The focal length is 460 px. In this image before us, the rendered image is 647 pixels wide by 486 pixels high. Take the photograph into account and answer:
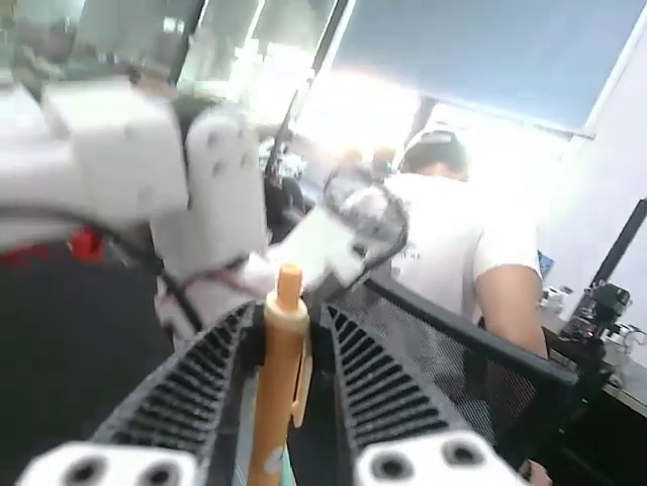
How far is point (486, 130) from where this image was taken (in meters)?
2.41

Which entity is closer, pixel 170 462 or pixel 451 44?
pixel 170 462

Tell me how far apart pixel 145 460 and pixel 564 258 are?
2.45 metres

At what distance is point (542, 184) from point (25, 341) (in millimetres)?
2316

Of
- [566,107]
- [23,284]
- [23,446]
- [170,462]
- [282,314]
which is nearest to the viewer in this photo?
[170,462]

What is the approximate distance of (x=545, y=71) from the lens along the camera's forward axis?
2282 mm

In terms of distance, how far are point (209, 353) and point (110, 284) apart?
57.1 cm

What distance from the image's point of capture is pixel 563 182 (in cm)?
221.9

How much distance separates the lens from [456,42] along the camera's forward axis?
2528 millimetres

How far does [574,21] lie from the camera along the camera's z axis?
2.22 m

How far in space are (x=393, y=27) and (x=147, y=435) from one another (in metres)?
2.97

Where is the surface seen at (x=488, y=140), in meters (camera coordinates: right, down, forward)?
(0.886, -0.509, 2.398)

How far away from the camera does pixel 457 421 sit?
0.08 metres

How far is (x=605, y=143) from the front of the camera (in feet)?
7.00

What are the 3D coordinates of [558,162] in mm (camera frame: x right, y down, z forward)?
(1160, -364, 2228)

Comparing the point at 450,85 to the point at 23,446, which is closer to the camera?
the point at 23,446

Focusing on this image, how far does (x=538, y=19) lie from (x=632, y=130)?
727 mm

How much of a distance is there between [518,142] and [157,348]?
224.2 cm

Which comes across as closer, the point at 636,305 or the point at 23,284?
the point at 23,284

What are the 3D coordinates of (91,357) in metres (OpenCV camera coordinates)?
(-0.231, 0.122, 0.466)

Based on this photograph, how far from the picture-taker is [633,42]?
208.2cm

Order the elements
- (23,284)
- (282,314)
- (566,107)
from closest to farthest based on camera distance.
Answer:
(282,314) → (23,284) → (566,107)

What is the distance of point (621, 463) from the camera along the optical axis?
1.44 m
